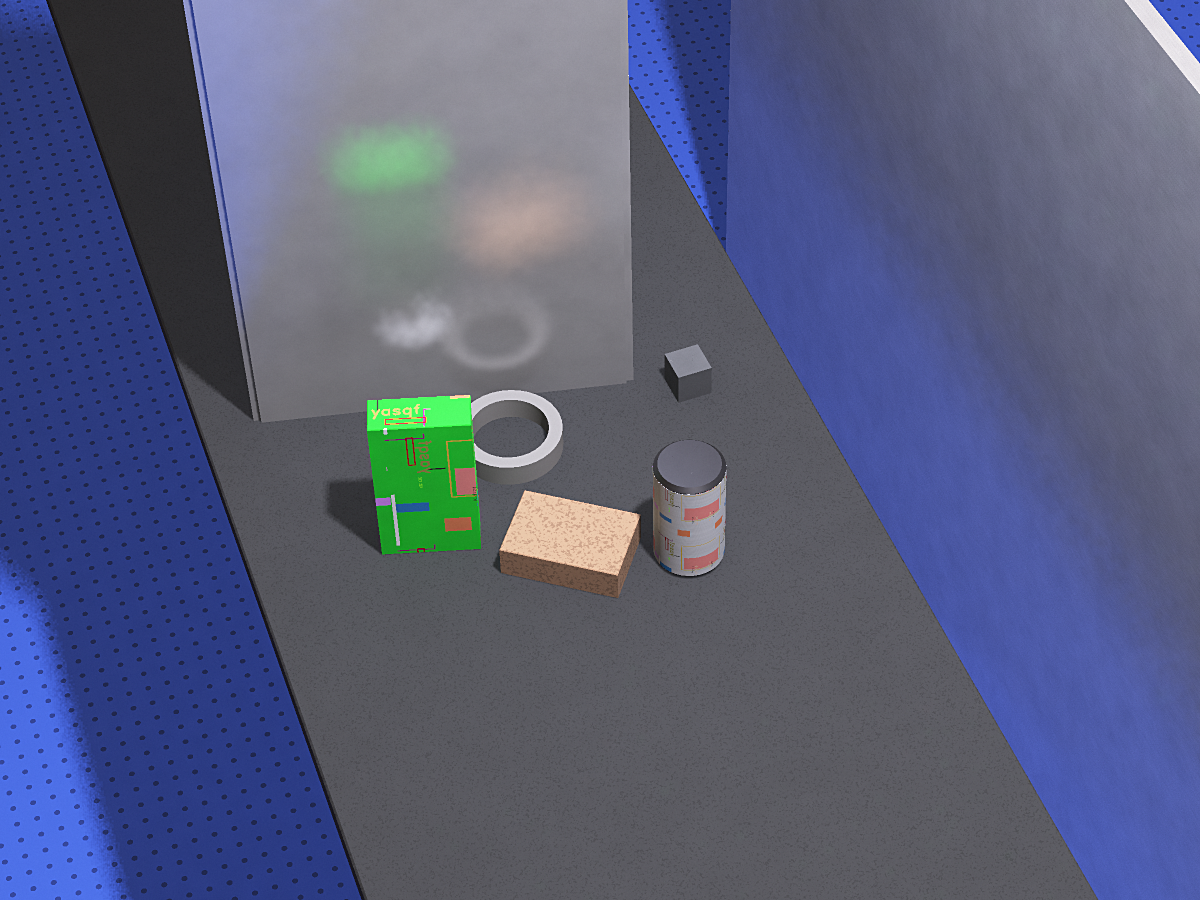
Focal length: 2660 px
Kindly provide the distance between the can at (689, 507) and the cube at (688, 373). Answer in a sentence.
distance from the can at (689, 507) to the cube at (688, 373) is roughly 0.24 m
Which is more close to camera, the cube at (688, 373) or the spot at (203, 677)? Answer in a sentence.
For the cube at (688, 373) versus the spot at (203, 677), closer to the camera is the cube at (688, 373).
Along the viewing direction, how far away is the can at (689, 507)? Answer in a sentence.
Looking through the camera, the can at (689, 507) is about 2.38 m away.
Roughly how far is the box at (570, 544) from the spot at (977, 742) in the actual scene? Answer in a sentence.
The distance from the box at (570, 544) to the spot at (977, 742) is 0.41 m.
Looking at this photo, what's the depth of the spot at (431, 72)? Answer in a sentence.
Relative to the camera, the spot at (431, 72) sits at a depth of 2.31 m.
